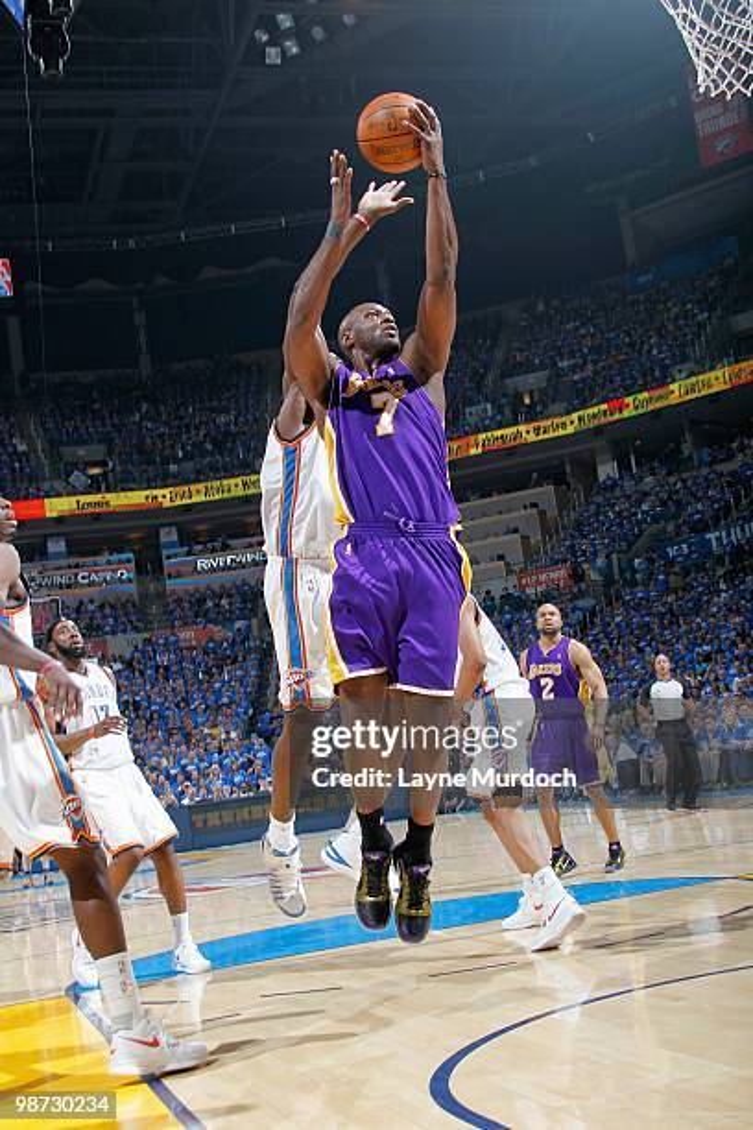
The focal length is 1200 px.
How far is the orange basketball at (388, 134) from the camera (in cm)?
439.8
